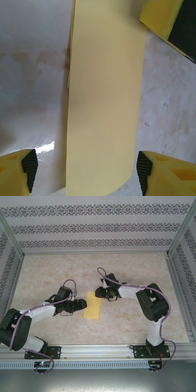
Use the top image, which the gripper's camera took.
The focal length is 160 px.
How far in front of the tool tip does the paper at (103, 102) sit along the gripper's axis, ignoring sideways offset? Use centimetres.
approximately 6.6 cm
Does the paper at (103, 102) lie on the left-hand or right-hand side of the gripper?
right
